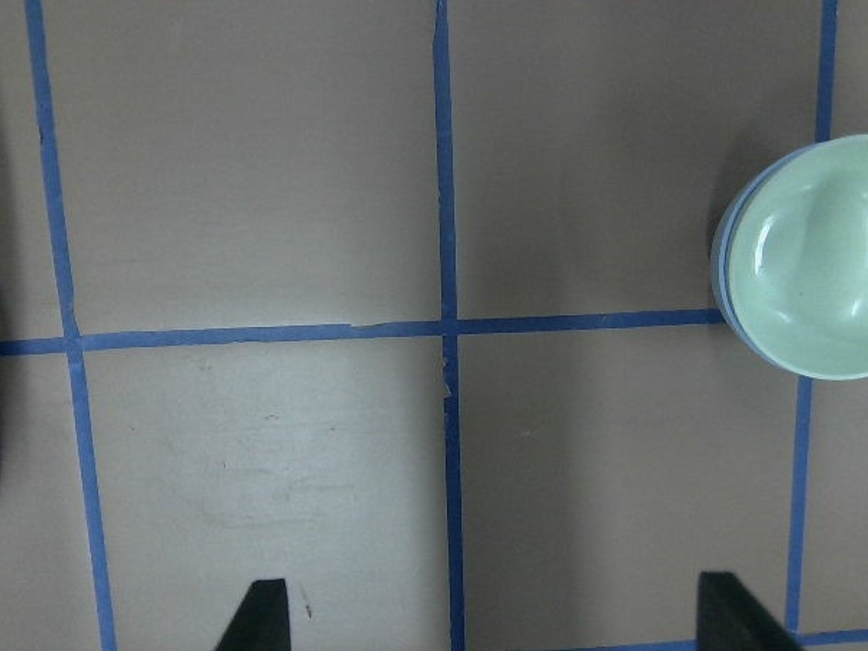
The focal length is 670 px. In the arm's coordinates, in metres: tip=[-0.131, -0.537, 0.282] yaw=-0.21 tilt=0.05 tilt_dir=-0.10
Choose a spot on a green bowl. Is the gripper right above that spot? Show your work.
Green bowl: pixel (822, 261)
Spot straight below the gripper: (438, 390)
Offset right in the picture ≈ 0.245 m
Offset up in the picture ≈ 0.080 m
Picture right, in the arm's axes = (cos(yaw), sin(yaw)) = (cos(-0.21), sin(-0.21)) = (0.978, -0.208)
Picture up, in the arm's axes = (-sin(yaw), cos(yaw)) = (0.208, 0.978)
Move = offset right * picture right + offset up * picture up = 0.245 * (0.978, -0.208) + 0.080 * (0.208, 0.978) = (0.256, 0.027) m
New position = tip + move = (-0.131, -0.537) + (0.256, 0.027) = (0.125, -0.510) m
Distance to move = sqrt(0.256^2 + 0.027^2) = 0.257 m
Lined up (within 0.02 m)? 0.257 >= 0.02, so no
